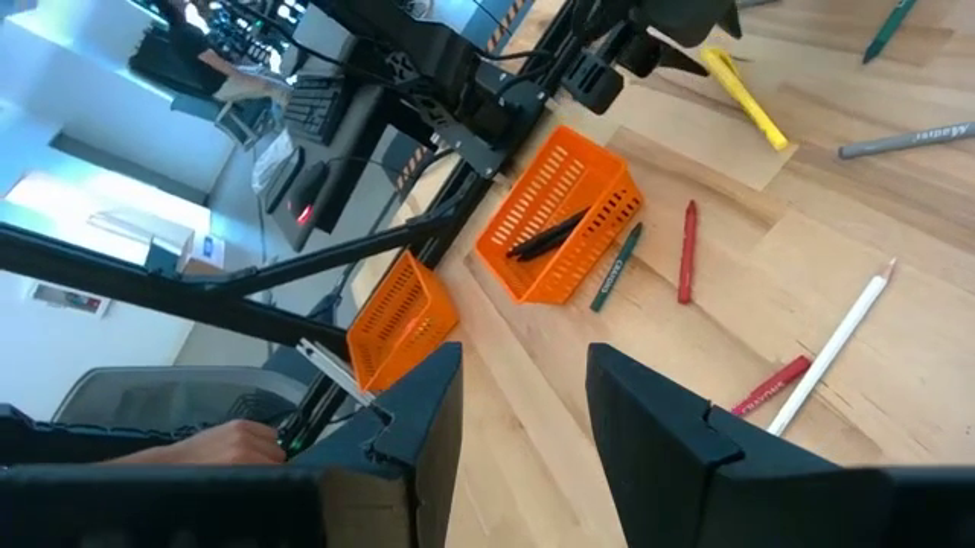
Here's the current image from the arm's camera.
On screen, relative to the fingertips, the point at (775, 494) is lower.
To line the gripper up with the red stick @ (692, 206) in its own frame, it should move 6.3 in right and 1.2 in down.
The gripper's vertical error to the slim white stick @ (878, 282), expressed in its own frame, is 1.9 in down.
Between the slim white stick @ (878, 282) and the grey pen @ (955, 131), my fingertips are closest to the slim white stick.
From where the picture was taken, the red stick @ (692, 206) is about 15.8 in away.
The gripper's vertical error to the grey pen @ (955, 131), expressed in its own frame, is 1.4 in up.
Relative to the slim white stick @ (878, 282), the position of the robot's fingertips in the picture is lower.
